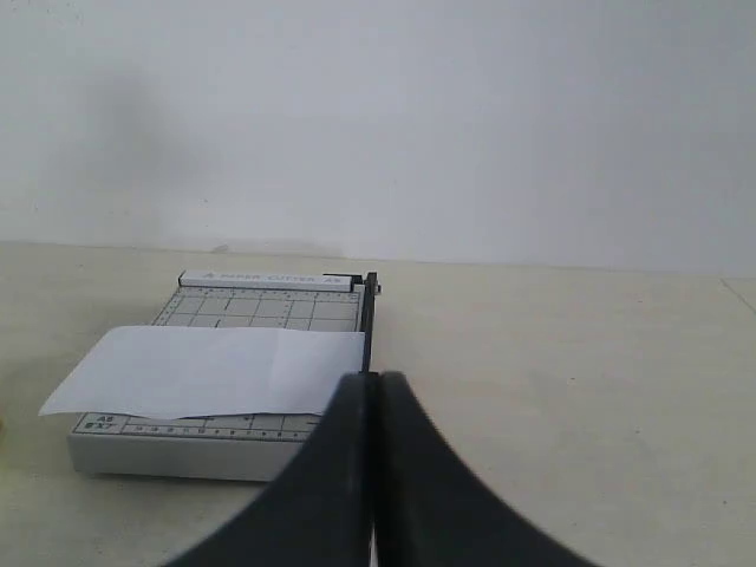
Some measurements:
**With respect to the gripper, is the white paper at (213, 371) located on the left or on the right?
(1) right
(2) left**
(2)

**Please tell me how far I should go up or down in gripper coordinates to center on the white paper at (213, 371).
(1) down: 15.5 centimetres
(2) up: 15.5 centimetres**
(1)

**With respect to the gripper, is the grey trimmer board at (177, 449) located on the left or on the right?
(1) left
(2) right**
(1)

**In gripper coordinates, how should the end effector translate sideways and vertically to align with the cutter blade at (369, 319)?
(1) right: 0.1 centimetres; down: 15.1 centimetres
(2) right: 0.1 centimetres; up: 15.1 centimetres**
(1)

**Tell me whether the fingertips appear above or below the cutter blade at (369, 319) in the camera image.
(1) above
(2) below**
(2)

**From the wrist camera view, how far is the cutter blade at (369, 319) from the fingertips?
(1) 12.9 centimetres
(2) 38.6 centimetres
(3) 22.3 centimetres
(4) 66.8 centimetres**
(2)

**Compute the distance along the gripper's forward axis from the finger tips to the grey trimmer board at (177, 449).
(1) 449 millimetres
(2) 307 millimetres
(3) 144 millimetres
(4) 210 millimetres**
(4)

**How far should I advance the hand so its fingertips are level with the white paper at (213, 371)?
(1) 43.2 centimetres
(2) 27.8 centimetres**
(2)

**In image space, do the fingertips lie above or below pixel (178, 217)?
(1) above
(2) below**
(2)

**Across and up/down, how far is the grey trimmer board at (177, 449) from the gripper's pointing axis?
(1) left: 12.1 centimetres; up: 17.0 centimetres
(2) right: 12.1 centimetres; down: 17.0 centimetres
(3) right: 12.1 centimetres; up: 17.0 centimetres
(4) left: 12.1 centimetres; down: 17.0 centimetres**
(4)

